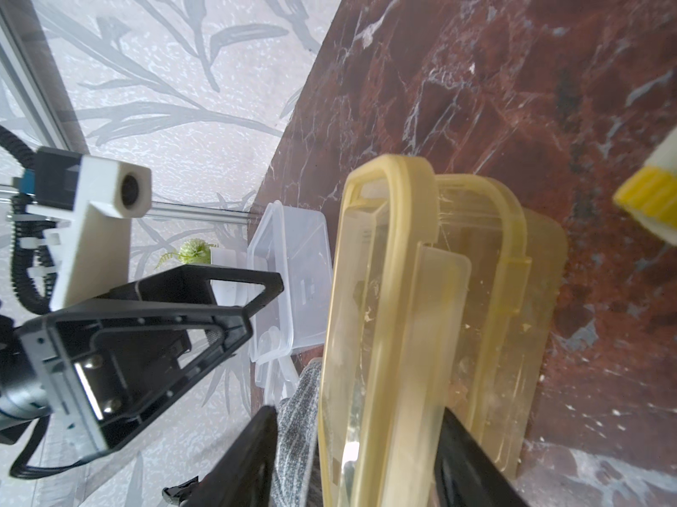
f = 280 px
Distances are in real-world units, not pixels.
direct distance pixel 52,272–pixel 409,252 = 8.2 inches.
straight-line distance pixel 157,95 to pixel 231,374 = 25.9 inches.
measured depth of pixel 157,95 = 20.6 inches.
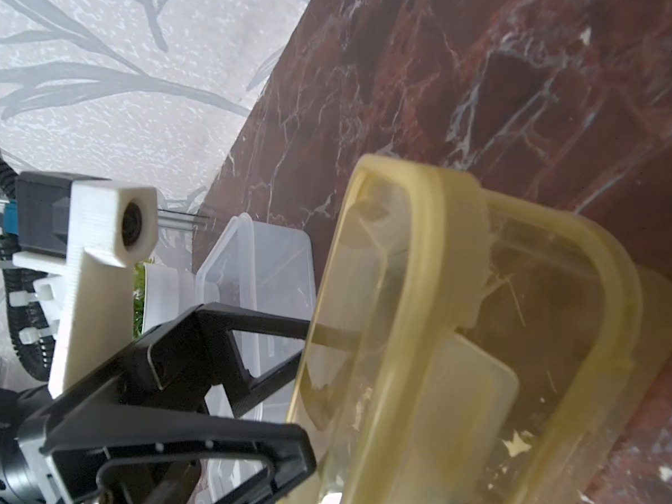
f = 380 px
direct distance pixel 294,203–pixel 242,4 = 9.2 inches.
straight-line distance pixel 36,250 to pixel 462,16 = 9.7 inches.
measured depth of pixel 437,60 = 9.7 inches.
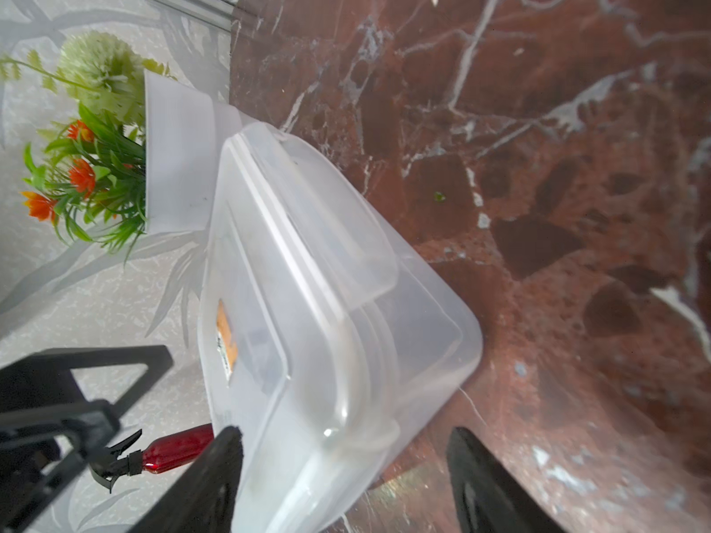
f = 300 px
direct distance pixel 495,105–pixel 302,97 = 7.4 inches.
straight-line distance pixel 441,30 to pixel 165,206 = 8.8 inches.
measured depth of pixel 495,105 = 5.1 inches.
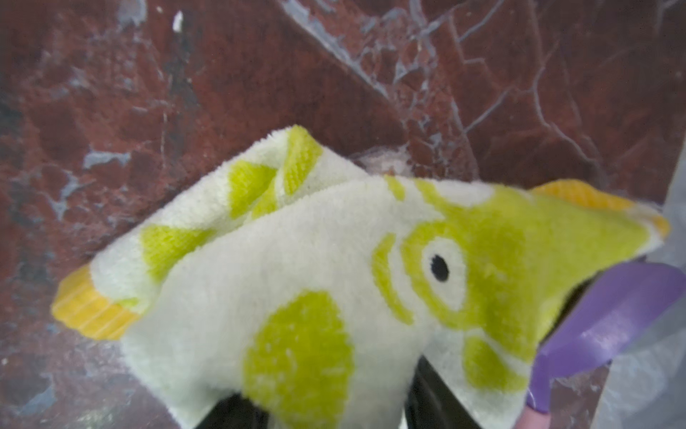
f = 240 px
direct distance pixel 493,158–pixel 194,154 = 5.1 inches.
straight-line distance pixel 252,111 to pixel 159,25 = 1.4 inches.
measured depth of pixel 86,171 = 3.3 inches.
